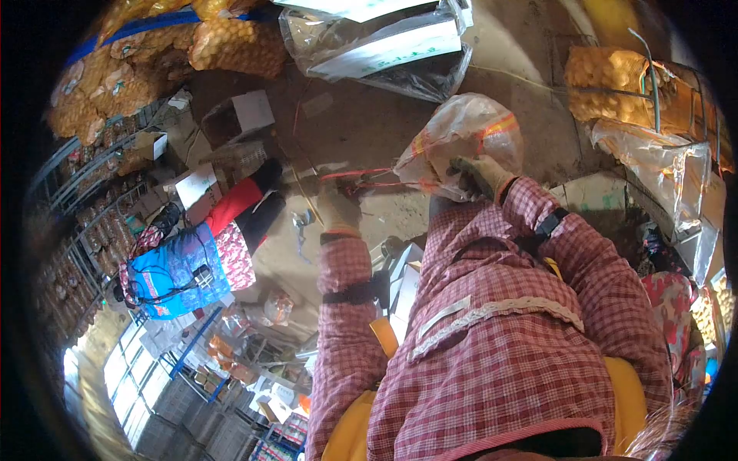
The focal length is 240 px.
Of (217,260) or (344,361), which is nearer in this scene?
(344,361)

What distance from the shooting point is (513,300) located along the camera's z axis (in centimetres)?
17.6

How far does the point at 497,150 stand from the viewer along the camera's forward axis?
0.469 meters

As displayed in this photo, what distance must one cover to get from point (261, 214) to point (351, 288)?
3.684 feet

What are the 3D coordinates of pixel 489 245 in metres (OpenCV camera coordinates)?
(0.180, 0.016, 0.367)

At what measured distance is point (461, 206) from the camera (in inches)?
25.03

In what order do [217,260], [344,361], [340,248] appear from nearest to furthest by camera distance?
[344,361], [340,248], [217,260]

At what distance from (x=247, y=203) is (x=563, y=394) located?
1276 mm

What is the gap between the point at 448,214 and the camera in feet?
2.111

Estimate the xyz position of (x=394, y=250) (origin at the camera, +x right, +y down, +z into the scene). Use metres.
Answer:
(0.060, 0.074, 1.198)

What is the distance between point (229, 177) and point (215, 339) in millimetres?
2510

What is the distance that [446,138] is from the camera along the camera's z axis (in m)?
0.458

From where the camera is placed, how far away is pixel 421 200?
122.2 cm

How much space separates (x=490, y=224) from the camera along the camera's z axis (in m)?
0.541

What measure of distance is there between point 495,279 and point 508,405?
153 millimetres

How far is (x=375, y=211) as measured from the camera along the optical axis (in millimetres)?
1334

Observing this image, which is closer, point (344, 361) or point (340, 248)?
point (344, 361)

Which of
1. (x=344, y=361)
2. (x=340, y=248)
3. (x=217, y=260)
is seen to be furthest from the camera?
(x=217, y=260)

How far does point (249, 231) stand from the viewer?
116.5cm

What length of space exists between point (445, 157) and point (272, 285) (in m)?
2.230

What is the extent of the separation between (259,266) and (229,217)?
52.31 inches

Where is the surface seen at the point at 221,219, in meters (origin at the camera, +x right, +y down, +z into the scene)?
(-0.744, -0.078, 0.907)
